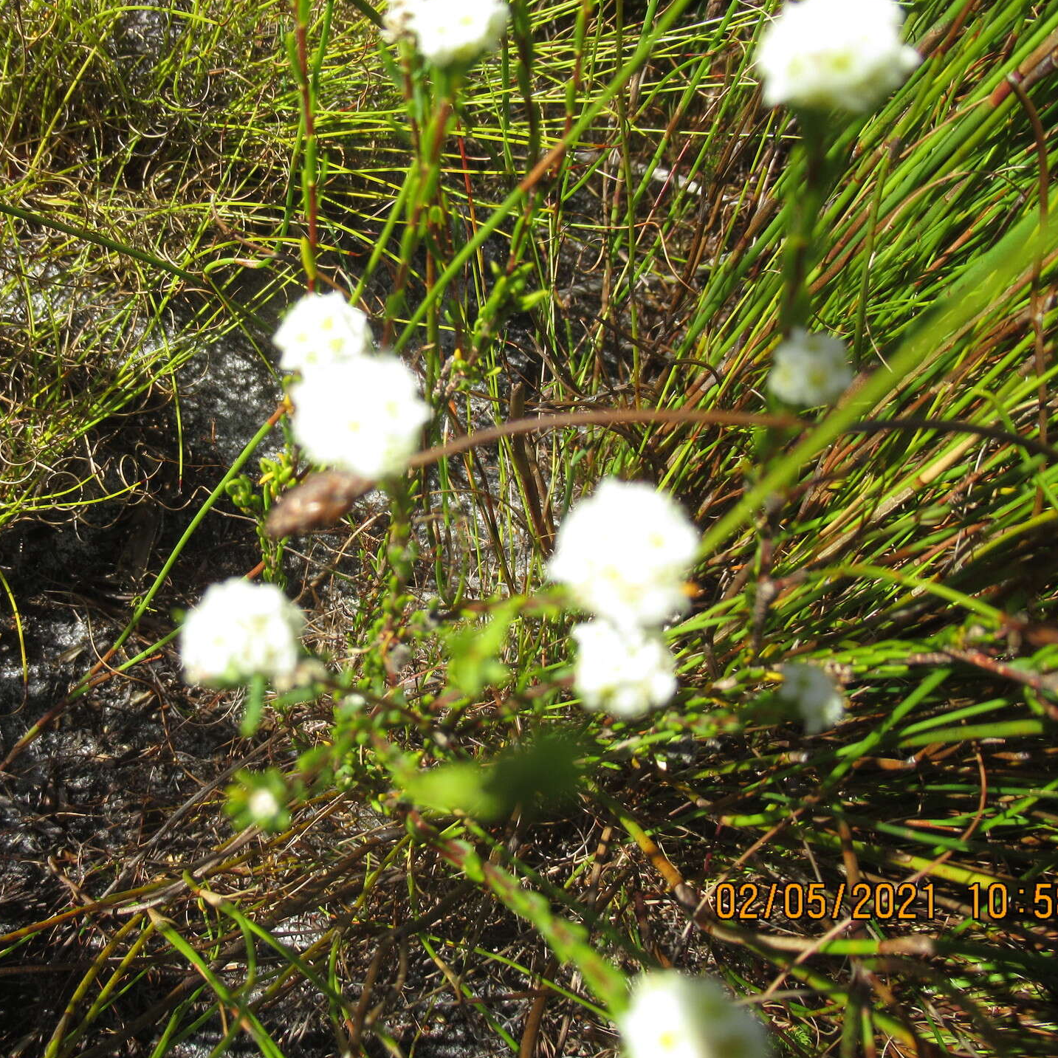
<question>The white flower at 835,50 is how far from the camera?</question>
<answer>8.8 cm.</answer>
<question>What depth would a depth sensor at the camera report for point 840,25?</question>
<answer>8.9 cm.</answer>
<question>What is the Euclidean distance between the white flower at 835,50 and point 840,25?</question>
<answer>0.3 cm.</answer>
